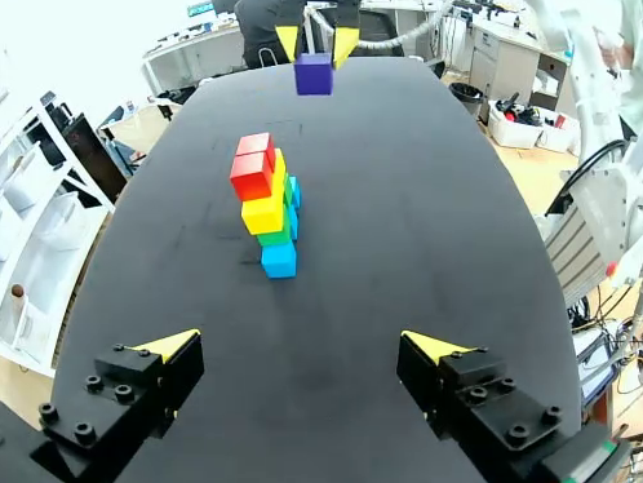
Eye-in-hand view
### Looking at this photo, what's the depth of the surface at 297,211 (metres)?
roughly 0.340m

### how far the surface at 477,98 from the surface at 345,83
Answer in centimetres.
roughly 148.0cm

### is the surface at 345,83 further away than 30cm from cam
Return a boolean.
true

